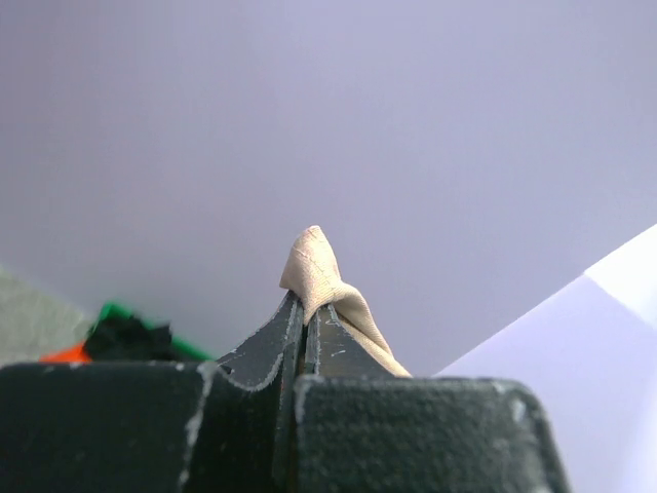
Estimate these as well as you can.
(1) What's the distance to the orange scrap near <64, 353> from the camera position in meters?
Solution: 0.661 m
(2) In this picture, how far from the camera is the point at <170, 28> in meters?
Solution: 0.587 m
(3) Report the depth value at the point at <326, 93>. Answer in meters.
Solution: 0.677 m
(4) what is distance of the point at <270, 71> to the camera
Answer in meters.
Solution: 0.643 m
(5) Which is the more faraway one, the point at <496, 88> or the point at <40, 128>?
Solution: the point at <496, 88>
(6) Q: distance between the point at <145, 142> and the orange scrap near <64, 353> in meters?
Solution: 0.377 m
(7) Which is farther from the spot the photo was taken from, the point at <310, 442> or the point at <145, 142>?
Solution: the point at <145, 142>
